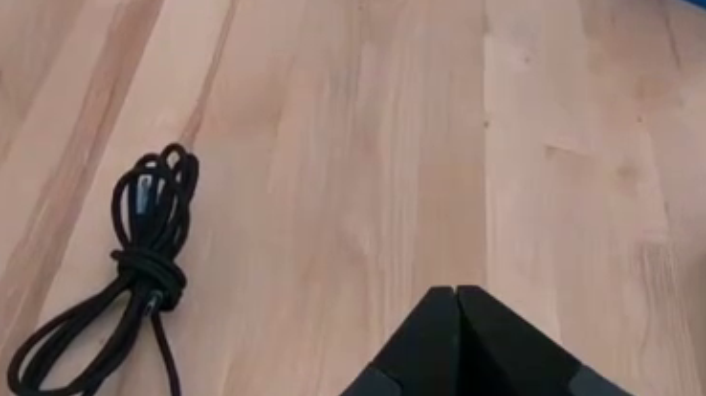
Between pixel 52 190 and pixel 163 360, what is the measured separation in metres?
0.115

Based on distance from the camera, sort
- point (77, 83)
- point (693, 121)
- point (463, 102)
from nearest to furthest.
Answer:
point (77, 83) → point (463, 102) → point (693, 121)

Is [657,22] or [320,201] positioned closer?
[320,201]

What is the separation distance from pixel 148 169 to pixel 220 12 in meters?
0.166

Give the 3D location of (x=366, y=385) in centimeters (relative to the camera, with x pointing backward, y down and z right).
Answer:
(-6.9, 2.1, 0.2)

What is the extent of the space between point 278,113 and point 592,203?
22.0 centimetres

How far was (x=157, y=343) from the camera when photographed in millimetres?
311

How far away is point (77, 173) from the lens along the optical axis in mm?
349

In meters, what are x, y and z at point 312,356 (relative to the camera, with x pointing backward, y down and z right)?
(-0.324, 0.082, -0.020)

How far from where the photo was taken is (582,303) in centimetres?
37.6

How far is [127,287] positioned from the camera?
30.4 cm

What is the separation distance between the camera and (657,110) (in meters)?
0.481

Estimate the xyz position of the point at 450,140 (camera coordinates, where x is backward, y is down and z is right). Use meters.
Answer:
(-0.418, -0.039, 0.067)

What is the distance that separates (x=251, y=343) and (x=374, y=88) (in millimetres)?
195

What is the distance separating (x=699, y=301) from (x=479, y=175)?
0.168 metres

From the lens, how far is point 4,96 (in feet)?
1.193

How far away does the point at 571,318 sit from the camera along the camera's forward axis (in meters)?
0.368

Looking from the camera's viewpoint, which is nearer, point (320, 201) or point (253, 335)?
point (253, 335)

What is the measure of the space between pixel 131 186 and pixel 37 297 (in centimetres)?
6.9

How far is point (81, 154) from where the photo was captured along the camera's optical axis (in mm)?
355

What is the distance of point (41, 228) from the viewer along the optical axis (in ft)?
1.079

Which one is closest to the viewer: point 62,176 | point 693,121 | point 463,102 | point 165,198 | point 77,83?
point 165,198

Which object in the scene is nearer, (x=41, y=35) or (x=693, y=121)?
(x=41, y=35)
